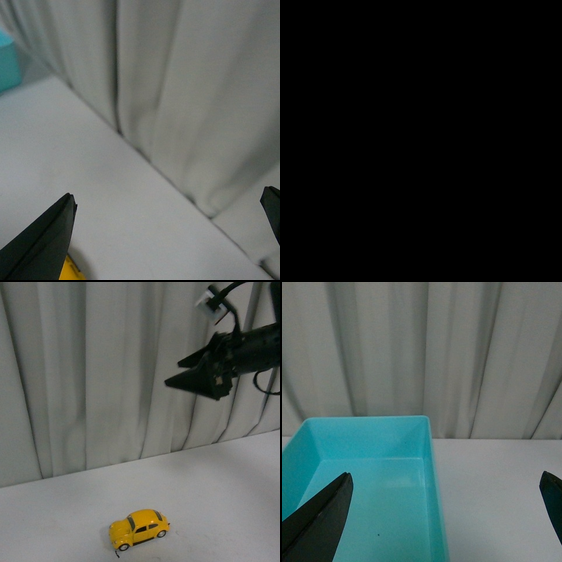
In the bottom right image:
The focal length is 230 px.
farther item, the turquoise plastic box @ (430, 457) vs point (468, 460)	point (468, 460)
point (461, 393) depth from viewpoint	502 mm
point (356, 307) distance to camera	412 mm
depth at point (298, 546)	63 mm
less depth (point (534, 423) vs point (507, 479))	point (507, 479)
est. distance point (461, 393) to the turquoise plastic box @ (430, 457)	188 mm
distance camera to point (371, 365)	462 mm
distance between point (468, 460) and point (371, 365)	286 mm
